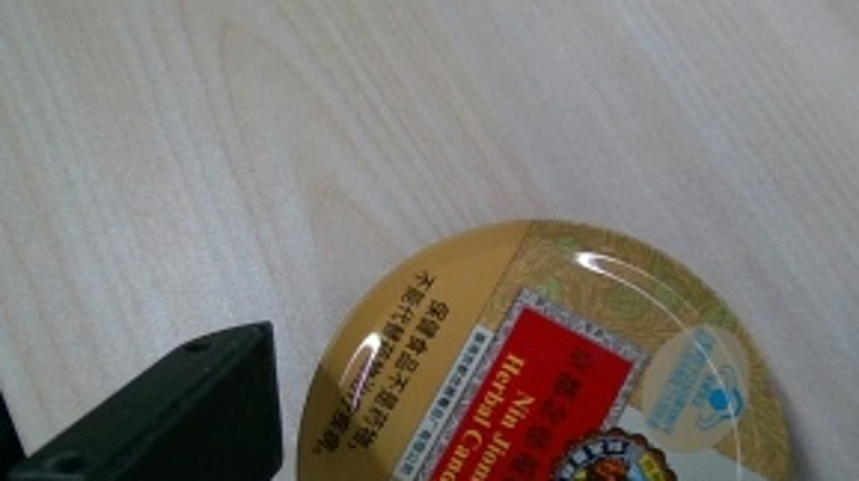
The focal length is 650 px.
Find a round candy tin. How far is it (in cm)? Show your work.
Location: (545, 440)
Edge pixels: (301, 437), (786, 437)
Apparent size = 786 - 301 = 485 px
Physical size: about 6.9 cm
Distance = focal length * physical size / apparent size = 650 * 6.9 / 485 = 9.2 cm
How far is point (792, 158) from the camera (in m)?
0.124
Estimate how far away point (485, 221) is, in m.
0.123
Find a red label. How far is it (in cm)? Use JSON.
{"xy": [548, 393], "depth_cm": 9.3}
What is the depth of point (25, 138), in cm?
12.9
